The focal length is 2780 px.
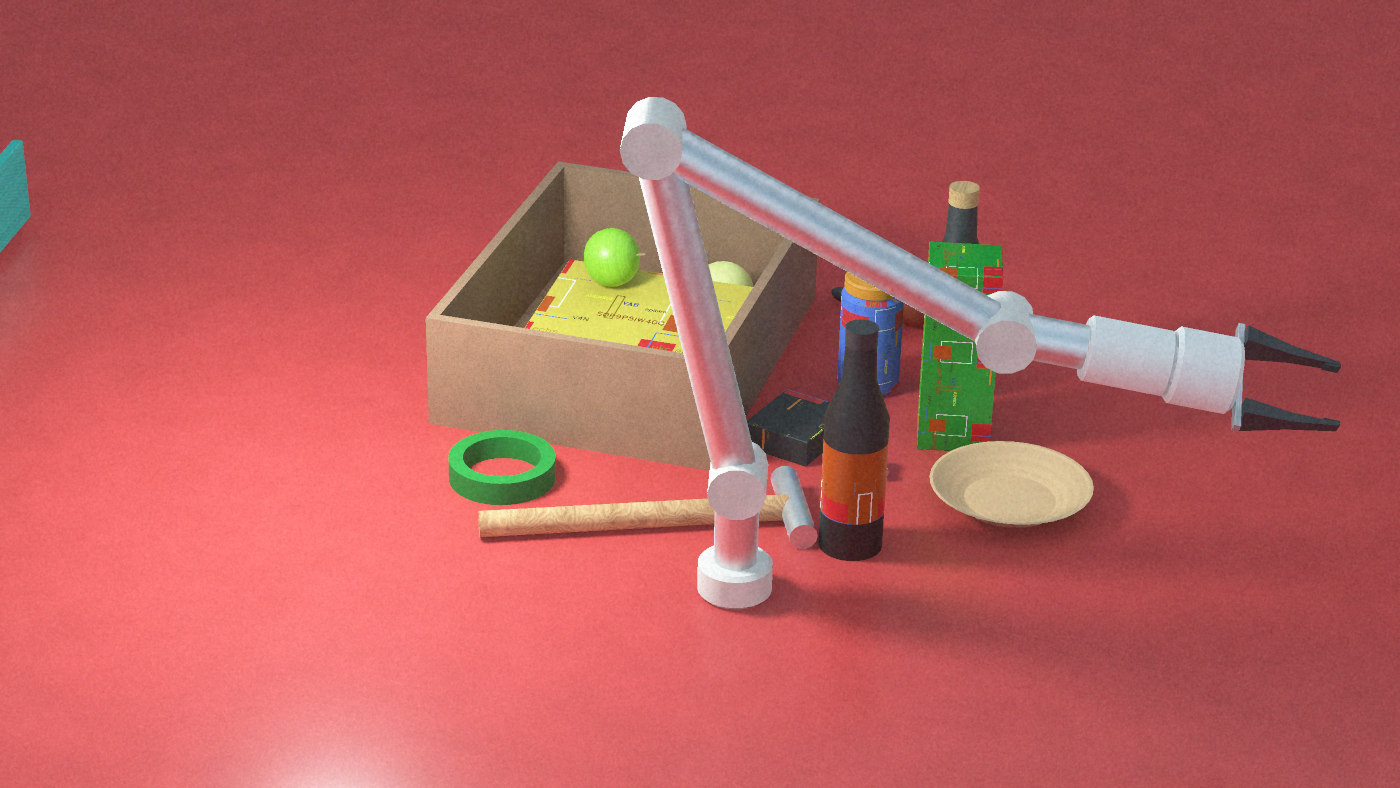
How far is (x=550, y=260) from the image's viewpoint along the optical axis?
3.078 meters

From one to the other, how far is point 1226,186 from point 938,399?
76.7 cm

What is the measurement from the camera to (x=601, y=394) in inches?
107.46

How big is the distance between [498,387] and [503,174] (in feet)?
2.085

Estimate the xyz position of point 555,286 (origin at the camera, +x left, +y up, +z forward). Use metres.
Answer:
(0.152, 0.113, 2.930)

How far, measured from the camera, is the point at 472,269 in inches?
111.97

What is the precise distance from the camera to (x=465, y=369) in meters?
2.762

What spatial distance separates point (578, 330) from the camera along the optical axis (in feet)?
9.372

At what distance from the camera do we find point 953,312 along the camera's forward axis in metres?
2.374

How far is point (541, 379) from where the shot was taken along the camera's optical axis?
2742mm

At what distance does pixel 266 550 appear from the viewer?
8.495ft

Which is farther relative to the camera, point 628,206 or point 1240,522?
point 628,206

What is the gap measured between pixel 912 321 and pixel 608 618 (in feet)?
2.103

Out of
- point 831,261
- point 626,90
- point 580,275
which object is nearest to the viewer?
point 831,261

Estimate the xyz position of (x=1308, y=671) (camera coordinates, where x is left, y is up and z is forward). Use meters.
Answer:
(-0.537, -0.245, 2.450)

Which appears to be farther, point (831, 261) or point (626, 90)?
point (626, 90)

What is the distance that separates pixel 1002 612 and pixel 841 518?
174mm
